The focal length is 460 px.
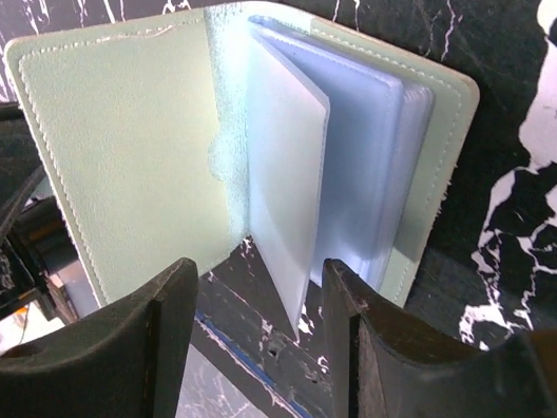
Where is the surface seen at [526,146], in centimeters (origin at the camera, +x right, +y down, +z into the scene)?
(6.4, -1.6, 11.7)

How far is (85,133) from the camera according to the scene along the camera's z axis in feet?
0.450

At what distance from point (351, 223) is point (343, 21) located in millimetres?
63

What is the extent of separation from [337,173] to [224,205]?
5.8 cm

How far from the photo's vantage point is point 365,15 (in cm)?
13.2

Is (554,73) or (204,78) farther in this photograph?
(204,78)

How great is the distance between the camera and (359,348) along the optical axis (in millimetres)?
84

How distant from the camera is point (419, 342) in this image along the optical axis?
0.251 ft

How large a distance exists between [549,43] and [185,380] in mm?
471

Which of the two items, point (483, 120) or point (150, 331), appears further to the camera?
point (483, 120)

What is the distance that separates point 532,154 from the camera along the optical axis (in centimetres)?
11.8

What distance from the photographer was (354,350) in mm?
87

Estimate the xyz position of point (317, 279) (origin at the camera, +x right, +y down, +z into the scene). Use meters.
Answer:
(0.016, 0.029, 0.190)

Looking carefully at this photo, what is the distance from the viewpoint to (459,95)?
4.75 inches

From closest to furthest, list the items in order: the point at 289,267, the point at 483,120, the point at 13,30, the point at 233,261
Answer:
1. the point at 483,120
2. the point at 289,267
3. the point at 233,261
4. the point at 13,30

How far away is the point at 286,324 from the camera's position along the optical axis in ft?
0.850

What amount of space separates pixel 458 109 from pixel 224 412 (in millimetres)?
397

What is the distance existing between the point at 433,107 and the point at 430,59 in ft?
0.042

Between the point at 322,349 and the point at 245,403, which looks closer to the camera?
the point at 322,349

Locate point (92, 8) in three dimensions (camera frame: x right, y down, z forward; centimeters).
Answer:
(-10.0, -10.7, 24.4)

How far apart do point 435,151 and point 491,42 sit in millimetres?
33

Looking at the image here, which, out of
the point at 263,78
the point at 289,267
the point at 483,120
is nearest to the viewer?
the point at 483,120

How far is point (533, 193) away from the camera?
0.400ft
